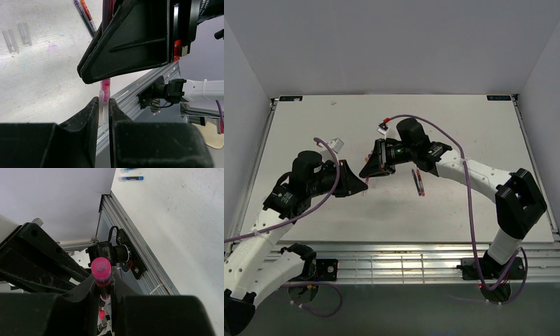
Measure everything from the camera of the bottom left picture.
With the gripper opened to 3 centimetres, will the red cap near (x=101, y=267) fit between the fingers?
=> yes
